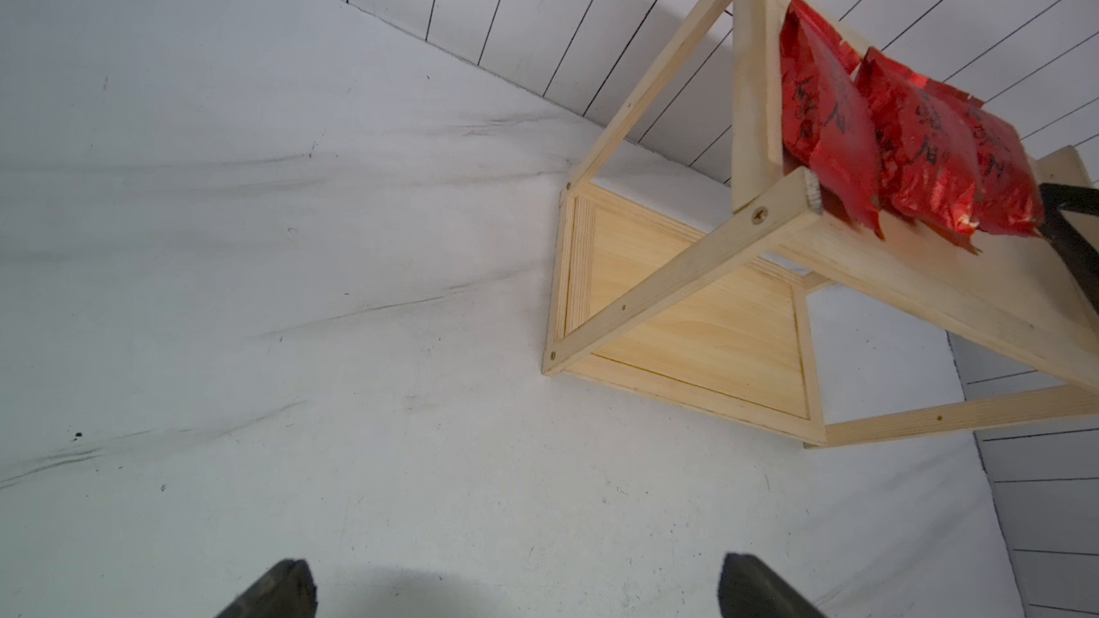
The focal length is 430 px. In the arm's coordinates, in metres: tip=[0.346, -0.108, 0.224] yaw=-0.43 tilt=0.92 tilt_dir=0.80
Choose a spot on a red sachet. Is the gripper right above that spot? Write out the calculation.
Red sachet: pixel (827, 125)
Where the gripper would land: (375, 536)
Error right in the image ≈ 0.131 m
Error up in the image ≈ 0.148 m
Image right, in the arm's axes = (cos(yaw), sin(yaw)) = (cos(-0.43), sin(-0.43)) = (0.909, -0.417)
Image up, in the arm's axes = (-sin(yaw), cos(yaw)) = (0.417, 0.909)
Move = error right × image right + error up × image up = 0.131 × (0.909, -0.417) + 0.148 × (0.417, 0.909) = (0.181, 0.080) m
Goal = tip + move = (0.346, -0.108) + (0.181, 0.080) = (0.527, -0.028) m
Length of the move = √(0.181² + 0.080²) = 0.198 m
Lined up (within 0.02 m)? 0.198 ≥ 0.02, so no
